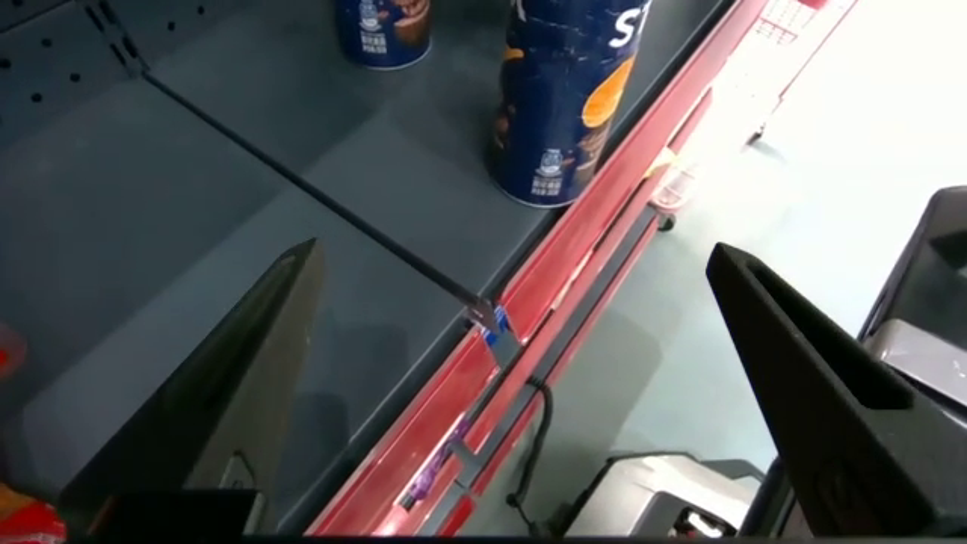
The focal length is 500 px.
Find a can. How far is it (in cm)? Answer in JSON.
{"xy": [576, 37], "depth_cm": 21.3}
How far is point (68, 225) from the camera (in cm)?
27.8
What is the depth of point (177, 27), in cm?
34.4
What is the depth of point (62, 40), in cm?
29.7
